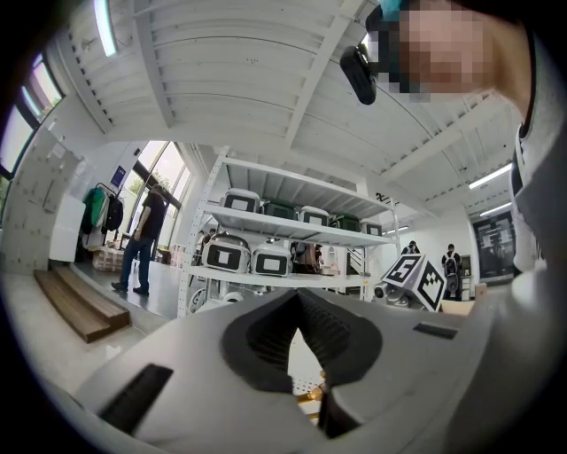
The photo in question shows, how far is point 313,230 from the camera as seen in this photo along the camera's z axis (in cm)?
101.9

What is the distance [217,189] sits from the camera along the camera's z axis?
452.8 cm

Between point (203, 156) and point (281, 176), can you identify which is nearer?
point (281, 176)

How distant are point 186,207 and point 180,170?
1.39 m

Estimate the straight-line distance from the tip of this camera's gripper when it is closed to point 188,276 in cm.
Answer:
88.5

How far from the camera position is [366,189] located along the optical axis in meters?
2.00

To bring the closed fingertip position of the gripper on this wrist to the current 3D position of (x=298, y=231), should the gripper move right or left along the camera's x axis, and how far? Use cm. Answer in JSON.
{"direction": "right", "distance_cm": 6.4}

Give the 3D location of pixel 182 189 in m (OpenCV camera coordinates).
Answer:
(-4.289, -1.418, 4.345)

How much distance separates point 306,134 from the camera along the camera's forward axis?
168.2cm

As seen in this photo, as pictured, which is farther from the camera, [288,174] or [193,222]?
[288,174]

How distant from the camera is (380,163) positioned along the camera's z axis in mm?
1963

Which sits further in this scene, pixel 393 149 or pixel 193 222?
pixel 393 149

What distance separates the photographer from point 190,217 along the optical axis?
4.61 m

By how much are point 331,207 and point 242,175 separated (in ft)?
3.53

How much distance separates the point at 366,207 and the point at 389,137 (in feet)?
3.79

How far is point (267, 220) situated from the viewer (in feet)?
2.99

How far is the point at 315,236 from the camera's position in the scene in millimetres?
1270

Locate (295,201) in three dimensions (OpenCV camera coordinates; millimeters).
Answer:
(60, -276, 1556)

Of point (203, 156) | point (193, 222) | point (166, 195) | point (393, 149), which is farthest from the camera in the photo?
point (203, 156)

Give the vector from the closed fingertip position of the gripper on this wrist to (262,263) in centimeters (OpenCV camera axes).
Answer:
(-21.1, 23.1, 83.5)

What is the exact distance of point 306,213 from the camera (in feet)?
3.94

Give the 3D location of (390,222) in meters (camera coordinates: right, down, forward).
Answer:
(3.441, -0.101, 3.987)

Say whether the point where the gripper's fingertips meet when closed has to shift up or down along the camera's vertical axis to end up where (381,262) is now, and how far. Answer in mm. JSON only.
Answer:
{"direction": "down", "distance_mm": 470}

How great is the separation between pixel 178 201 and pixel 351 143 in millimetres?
5709

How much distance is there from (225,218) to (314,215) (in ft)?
2.54

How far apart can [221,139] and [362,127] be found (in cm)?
192.4

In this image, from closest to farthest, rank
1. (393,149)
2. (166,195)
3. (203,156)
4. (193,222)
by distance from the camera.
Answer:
(193,222), (393,149), (166,195), (203,156)
